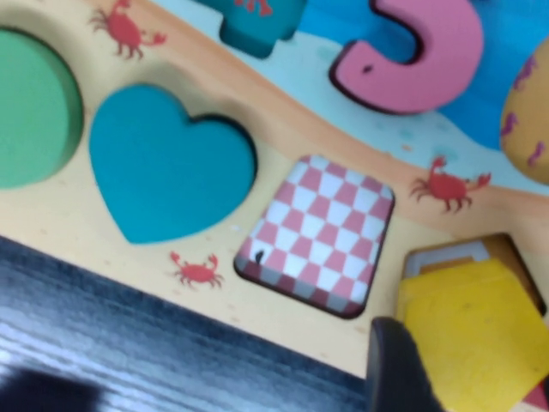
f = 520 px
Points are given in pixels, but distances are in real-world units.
distance from point x=375, y=37 to point x=214, y=231 is roughly 45 mm
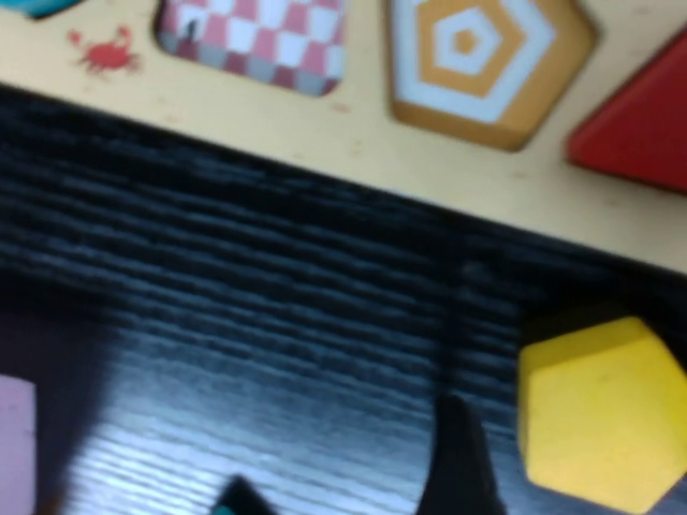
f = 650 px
distance from point x=615, y=368 to point x=526, y=24 is roughly 51 mm
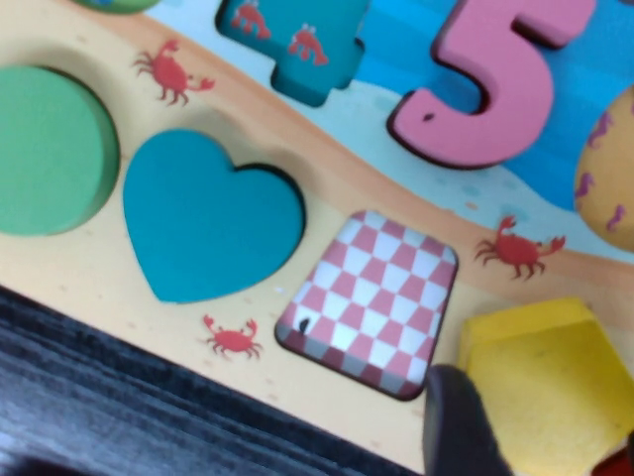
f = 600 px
distance from point x=169, y=367 to point x=213, y=208 is roughly 38 mm
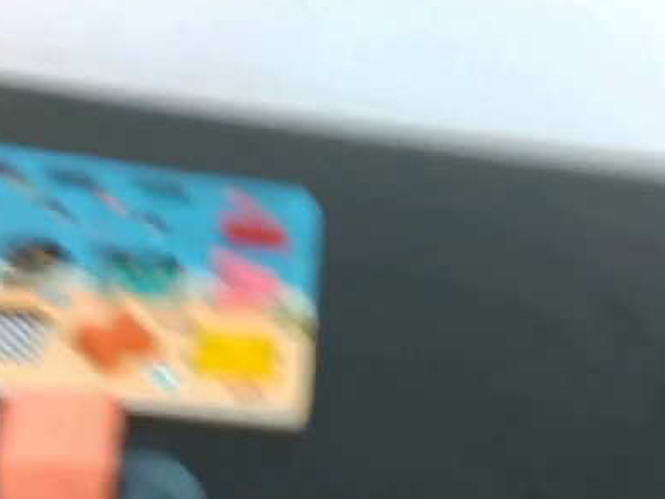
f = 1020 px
distance from point x=36, y=61 to point x=558, y=73 is roughly 315 mm
